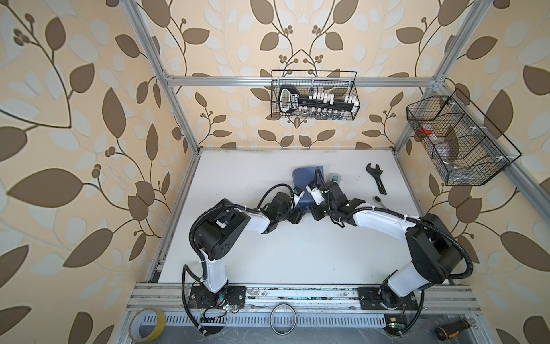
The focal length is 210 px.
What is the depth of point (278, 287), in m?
0.785
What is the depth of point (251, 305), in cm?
74.0
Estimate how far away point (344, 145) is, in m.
1.240
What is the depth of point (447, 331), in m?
0.665
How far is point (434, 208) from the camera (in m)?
0.969
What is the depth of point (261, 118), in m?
1.106
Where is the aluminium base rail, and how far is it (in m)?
(148, 305), 0.733 m
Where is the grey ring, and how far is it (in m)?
(270, 316), 0.720 m
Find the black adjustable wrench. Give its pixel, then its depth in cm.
(376, 172), 110.7 cm
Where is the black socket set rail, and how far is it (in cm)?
(290, 99), 85.1 cm
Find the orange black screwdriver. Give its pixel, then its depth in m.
(445, 331), 0.665 m
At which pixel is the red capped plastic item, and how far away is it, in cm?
(426, 127), 89.5 cm
